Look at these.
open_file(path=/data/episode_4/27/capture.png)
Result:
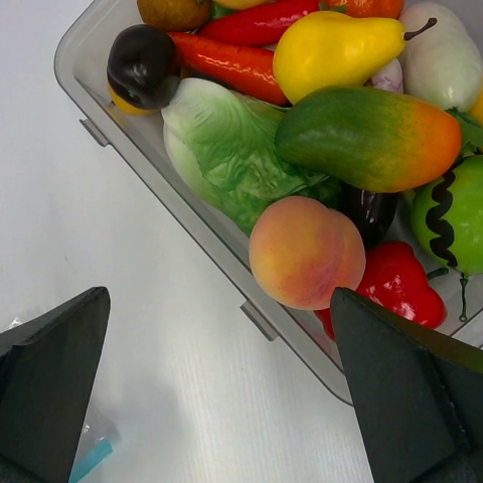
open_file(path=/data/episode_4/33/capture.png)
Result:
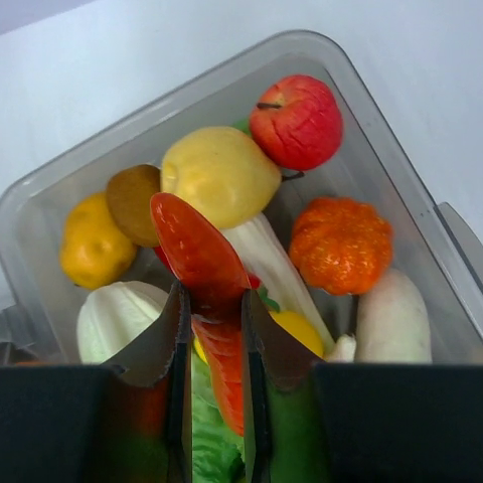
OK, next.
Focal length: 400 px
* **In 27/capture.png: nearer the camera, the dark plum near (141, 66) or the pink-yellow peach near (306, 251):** the pink-yellow peach
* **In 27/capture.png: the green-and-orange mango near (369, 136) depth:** 24.5 cm
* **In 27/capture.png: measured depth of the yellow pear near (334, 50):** 27.8 cm
